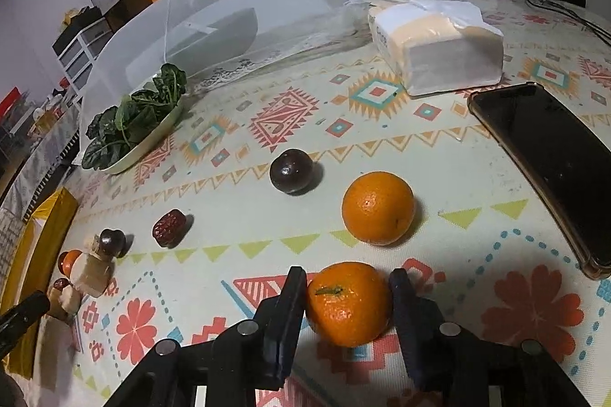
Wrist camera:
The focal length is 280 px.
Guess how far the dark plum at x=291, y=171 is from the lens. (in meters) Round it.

0.17 meters

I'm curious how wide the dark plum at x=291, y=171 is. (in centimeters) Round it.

3 centimeters

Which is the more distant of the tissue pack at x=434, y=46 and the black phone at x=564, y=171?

The tissue pack

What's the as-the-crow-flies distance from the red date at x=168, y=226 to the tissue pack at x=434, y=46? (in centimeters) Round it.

24 centimeters

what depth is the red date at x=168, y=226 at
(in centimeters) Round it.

18 centimeters

